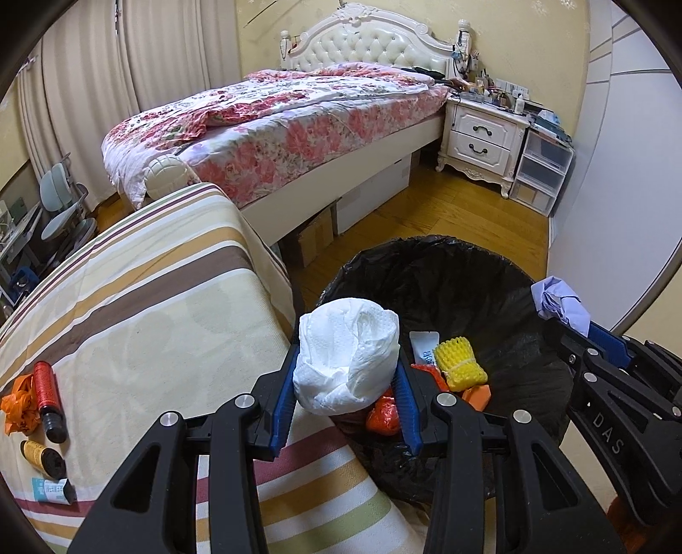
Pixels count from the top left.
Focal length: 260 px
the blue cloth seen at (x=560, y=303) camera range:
13 cm
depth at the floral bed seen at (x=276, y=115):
58 cm
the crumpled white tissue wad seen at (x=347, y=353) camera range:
9 cm
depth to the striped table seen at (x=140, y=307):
15 cm
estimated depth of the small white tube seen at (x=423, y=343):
33 cm
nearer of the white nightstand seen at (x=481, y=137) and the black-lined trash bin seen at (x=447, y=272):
The black-lined trash bin
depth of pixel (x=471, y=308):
32 cm
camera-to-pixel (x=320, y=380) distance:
9 cm
